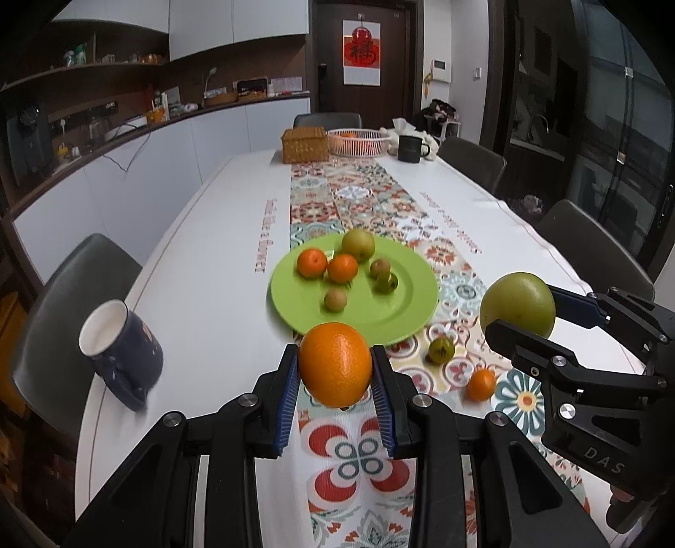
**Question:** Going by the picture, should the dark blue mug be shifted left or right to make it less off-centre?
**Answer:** Right

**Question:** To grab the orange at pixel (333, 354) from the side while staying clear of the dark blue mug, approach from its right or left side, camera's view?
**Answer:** Right

